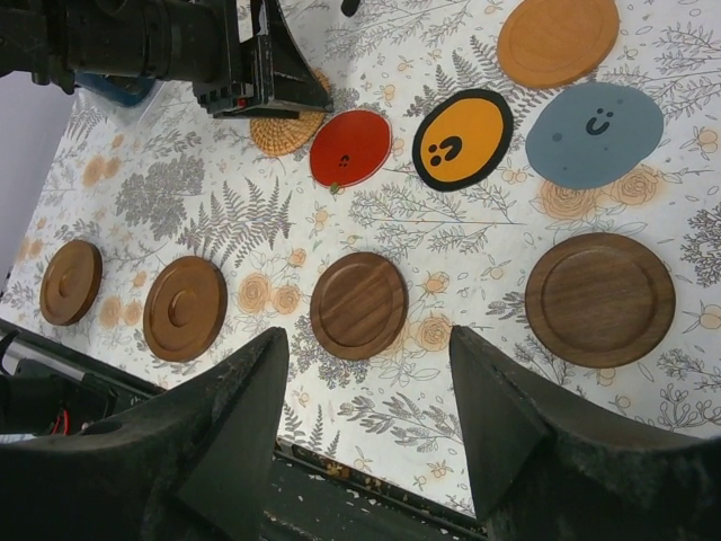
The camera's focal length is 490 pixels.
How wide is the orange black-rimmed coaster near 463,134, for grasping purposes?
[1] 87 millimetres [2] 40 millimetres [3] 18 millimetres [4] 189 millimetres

[1] 87 millimetres

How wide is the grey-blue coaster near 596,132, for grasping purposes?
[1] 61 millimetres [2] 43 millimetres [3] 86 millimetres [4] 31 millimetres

[3] 86 millimetres

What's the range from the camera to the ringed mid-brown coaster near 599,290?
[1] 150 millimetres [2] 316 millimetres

[2] 316 millimetres

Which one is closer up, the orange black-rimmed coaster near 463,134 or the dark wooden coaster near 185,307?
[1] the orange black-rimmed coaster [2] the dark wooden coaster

[1] the orange black-rimmed coaster

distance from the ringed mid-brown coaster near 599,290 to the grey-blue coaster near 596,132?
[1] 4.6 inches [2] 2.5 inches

[1] 4.6 inches

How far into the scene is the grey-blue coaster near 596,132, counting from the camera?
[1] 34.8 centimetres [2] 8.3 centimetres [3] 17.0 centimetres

[1] 34.8 centimetres

